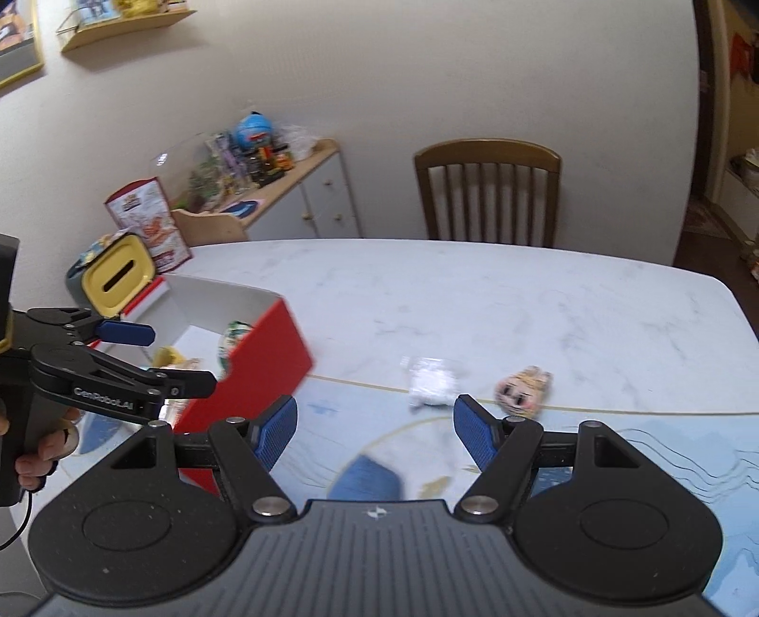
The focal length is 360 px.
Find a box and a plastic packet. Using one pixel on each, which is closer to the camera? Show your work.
Box: at (188, 311), depth ≈ 52.0 cm
Plastic packet: at (433, 382), depth ≈ 34.8 cm
Depths: 34.8 < 52.0
Closer: plastic packet
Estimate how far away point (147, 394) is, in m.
0.152
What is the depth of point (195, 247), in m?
0.806
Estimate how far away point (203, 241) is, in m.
0.805
